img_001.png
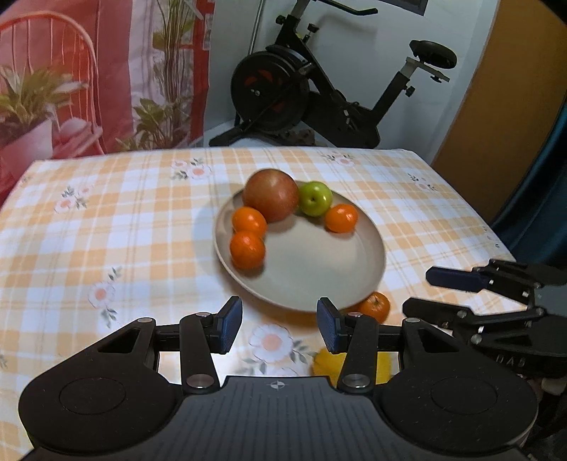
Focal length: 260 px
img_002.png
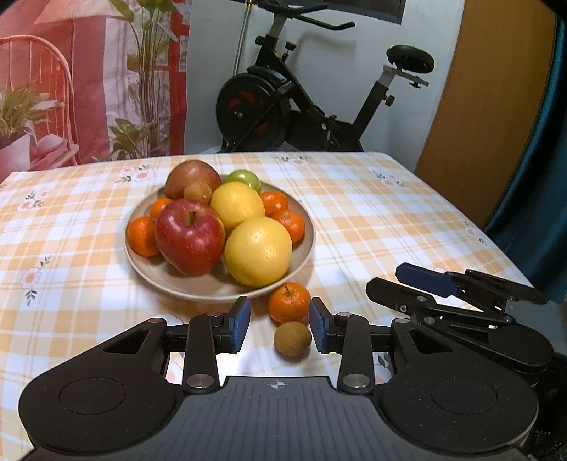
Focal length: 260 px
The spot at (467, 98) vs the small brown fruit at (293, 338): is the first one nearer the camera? No.
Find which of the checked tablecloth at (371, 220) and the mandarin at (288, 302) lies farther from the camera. The checked tablecloth.
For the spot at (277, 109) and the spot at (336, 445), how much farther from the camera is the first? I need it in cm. Approx. 114.5 centimetres.
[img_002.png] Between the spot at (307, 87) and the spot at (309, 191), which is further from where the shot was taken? The spot at (307, 87).
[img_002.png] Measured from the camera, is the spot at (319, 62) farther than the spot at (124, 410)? Yes.
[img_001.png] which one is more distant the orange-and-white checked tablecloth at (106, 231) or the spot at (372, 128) The spot at (372, 128).
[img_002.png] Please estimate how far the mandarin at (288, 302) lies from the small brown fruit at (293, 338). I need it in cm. Approx. 2.9 centimetres.
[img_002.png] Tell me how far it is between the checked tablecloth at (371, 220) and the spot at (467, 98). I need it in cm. Approx. 60.0 centimetres.
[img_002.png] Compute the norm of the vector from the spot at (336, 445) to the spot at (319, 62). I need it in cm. Approx. 156.0 centimetres.
